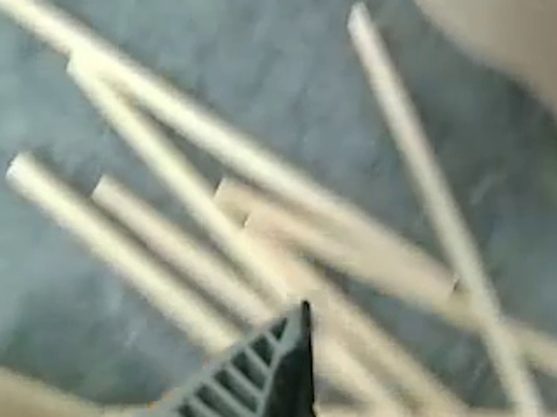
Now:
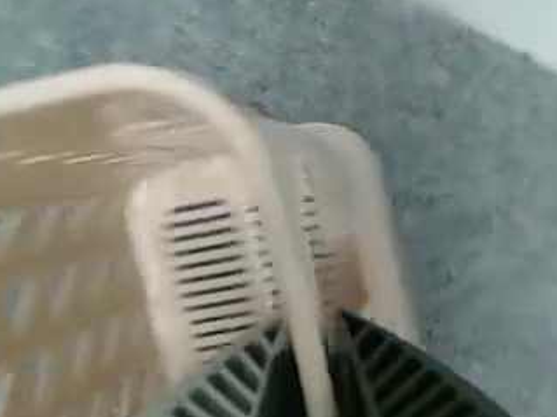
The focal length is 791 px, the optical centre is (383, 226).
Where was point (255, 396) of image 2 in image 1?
on the gripper
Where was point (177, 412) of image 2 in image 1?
on the gripper
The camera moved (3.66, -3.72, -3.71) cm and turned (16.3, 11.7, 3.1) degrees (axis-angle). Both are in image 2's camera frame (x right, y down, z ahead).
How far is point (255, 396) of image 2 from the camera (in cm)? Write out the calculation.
Same point in image 1: it moves with the camera, so can't triangulate
Depth by eye ≈ 10.8 cm
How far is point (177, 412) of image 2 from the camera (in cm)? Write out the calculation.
Same point in image 1: it moves with the camera, so can't triangulate
Depth by eye ≈ 10.4 cm
